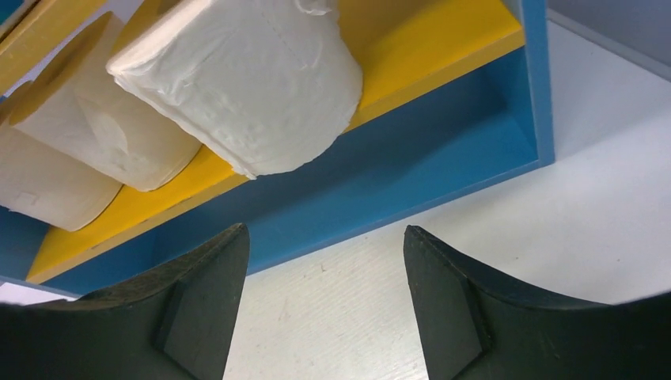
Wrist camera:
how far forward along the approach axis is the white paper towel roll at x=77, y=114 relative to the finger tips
Something like 0.104m.

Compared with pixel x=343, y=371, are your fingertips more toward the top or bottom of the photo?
The fingertips are closer to the top edge than pixel x=343, y=371.

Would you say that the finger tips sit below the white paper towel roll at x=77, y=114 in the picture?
Yes.

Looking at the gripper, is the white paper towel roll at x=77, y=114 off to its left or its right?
Should be left.

